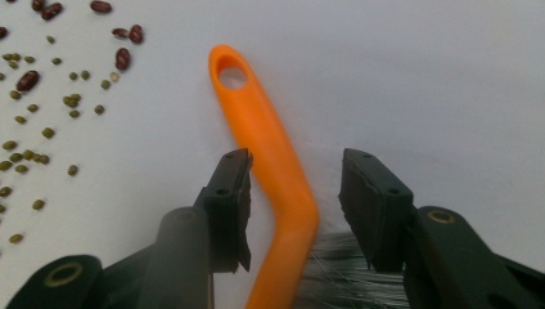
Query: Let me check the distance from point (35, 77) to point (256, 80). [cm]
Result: 14.0
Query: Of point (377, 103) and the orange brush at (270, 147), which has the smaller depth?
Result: orange brush at (270, 147)
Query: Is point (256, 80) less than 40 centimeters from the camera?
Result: Yep.
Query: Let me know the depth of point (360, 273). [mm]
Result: 93
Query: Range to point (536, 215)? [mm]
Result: 126
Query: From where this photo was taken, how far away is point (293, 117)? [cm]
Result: 15.3
